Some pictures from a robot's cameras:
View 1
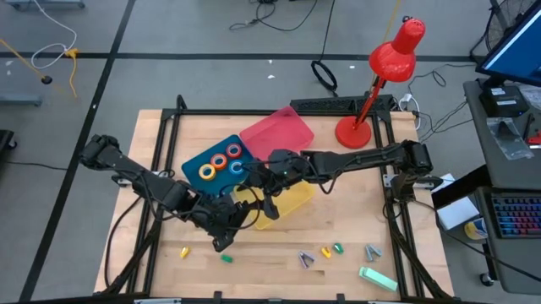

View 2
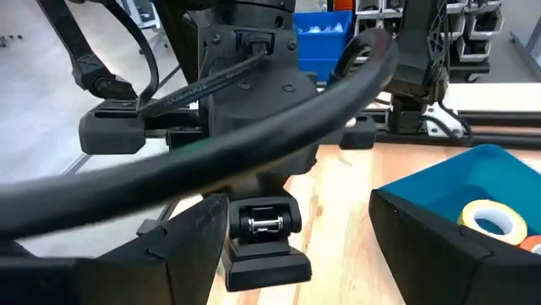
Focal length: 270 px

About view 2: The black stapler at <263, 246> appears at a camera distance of 11.6 centimetres.
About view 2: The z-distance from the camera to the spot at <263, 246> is 11.6 centimetres.
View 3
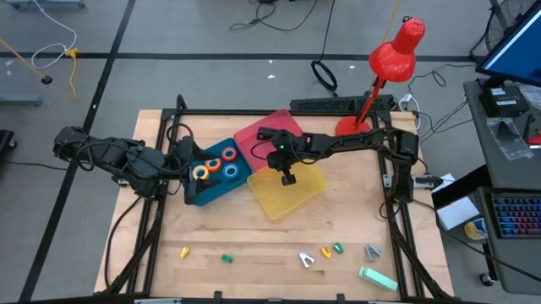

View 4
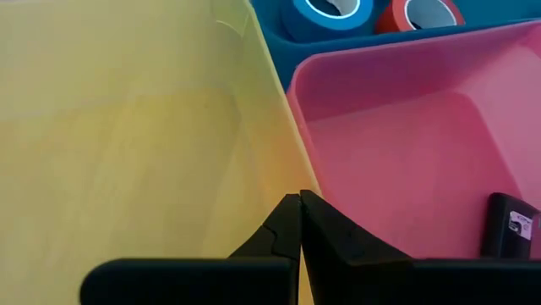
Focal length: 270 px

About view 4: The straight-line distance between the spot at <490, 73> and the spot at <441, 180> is 9.2 centimetres.
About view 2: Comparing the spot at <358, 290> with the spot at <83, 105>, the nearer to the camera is the spot at <358, 290>.
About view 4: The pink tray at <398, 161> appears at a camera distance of 19.5 centimetres.
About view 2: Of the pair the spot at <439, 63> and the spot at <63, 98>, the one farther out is the spot at <63, 98>.
